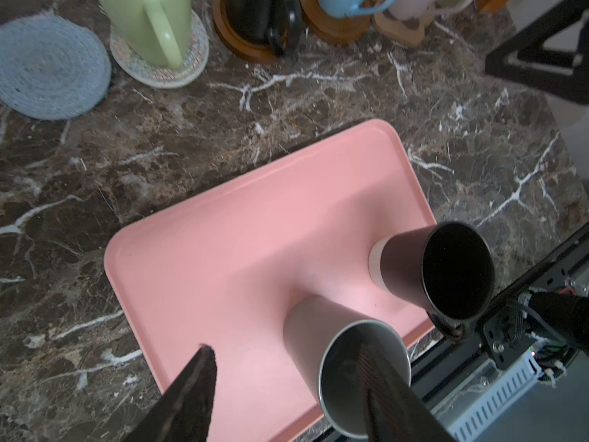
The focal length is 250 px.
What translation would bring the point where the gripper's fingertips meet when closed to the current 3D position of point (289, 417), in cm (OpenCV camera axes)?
(-0.2, 15.7, 18.6)

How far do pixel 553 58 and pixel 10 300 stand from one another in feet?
1.682

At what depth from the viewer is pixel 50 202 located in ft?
0.789

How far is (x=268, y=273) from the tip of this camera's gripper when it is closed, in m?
0.198

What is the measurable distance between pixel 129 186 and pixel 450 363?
457 mm

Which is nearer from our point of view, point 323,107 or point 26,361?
point 26,361

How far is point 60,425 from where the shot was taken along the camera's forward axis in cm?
22.5

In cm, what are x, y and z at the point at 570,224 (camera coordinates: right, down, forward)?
(47.7, 0.5, 44.3)

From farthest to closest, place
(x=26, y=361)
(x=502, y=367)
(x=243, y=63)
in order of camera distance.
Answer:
(x=502, y=367) > (x=243, y=63) > (x=26, y=361)

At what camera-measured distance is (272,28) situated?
28.9 centimetres

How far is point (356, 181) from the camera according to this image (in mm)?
334

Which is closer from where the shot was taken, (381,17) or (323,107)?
(323,107)

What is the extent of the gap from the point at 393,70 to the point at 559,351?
1.585ft

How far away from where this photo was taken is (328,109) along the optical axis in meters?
0.337

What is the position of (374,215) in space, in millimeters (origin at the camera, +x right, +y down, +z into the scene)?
(106, -7, 336)

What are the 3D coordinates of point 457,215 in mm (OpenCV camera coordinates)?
(244, -8, 379)

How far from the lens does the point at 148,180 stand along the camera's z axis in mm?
267

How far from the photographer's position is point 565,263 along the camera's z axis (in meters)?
0.426

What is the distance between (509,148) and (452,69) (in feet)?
0.513

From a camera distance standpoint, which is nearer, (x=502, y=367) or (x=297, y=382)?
(x=297, y=382)

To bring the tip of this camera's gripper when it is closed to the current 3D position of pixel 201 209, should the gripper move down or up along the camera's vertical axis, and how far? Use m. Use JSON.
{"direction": "up", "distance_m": 0.063}

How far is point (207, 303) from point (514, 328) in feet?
1.382

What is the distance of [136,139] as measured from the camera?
268 mm

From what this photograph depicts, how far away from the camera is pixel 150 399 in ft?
0.807

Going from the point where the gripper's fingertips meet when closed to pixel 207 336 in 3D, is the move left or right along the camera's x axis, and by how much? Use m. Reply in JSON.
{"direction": "left", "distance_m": 0.090}

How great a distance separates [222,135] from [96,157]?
0.435 feet

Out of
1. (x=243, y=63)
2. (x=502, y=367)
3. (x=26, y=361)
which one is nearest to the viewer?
(x=26, y=361)
